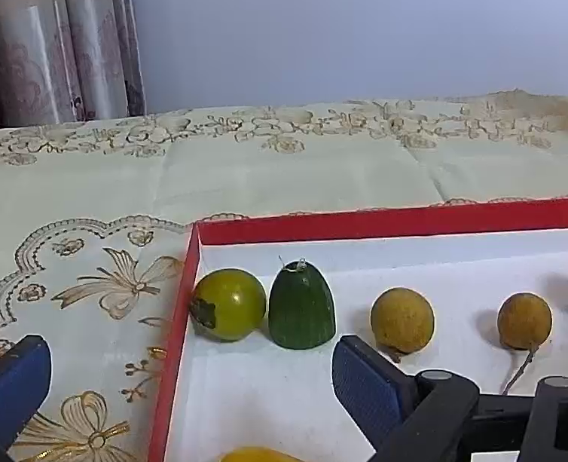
is the red-rimmed white tray near (416, 221) nearer to camera compared to the surface at (384, 304)
(yes/no)
=> no
Estimate the true distance between the red-rimmed white tray near (416, 221) and the green-yellow round fruit near (230, 304). (in cm) Digits only.
=> 12.3
Please compare the green-yellow round fruit near (230, 304) and the surface at (437, 154) and say which is nearer to the camera.
=> green-yellow round fruit near (230, 304)
Say how far the surface at (384, 304) is from the surface at (437, 154). (in cm) Digits only.
=> 25.8
From the camera's point of view, is the surface at (105, 323) more than 49 centimetres away? (yes/no)
=> no
what depth is the surface at (531, 194) at
(in cm) Digits only.
=> 40.7
how far apart the surface at (242, 135) and the surface at (496, 308)
(in cm) Digits only.
=> 29.6
